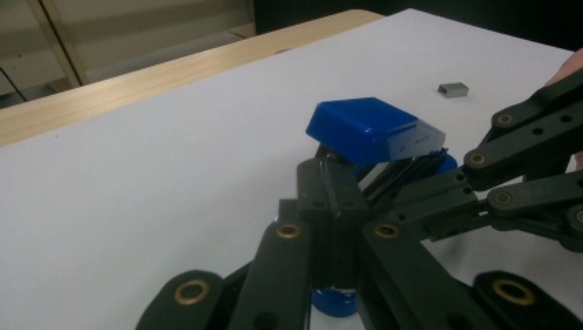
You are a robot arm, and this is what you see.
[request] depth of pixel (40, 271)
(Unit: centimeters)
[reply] Estimated at 13.9 centimeters.
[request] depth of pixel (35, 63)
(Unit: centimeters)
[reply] Estimated at 101.8 centimeters.
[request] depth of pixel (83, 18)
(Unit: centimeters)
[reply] Estimated at 106.6 centimeters.
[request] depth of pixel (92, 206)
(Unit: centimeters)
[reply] Estimated at 16.7 centimeters.
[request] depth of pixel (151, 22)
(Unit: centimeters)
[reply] Estimated at 123.9 centimeters.
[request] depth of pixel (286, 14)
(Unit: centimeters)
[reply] Estimated at 121.0 centimeters.
